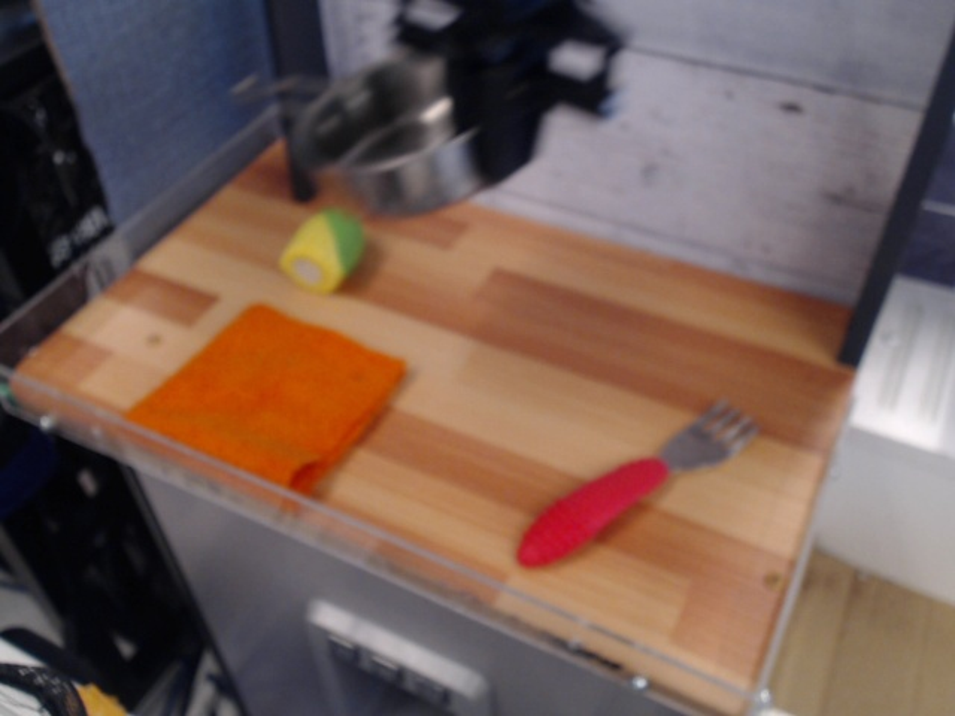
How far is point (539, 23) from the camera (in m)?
0.31
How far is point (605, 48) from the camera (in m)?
0.30
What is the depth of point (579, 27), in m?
0.31
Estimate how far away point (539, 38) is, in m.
0.31
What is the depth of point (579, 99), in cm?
31.8
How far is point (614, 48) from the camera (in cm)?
29.9
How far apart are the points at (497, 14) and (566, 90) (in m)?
0.04
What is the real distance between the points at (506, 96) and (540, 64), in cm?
1.7
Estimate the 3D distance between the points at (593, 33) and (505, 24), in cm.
3.1
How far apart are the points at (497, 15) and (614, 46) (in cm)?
4.3
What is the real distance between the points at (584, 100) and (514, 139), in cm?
3.4
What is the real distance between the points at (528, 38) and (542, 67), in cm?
1.7
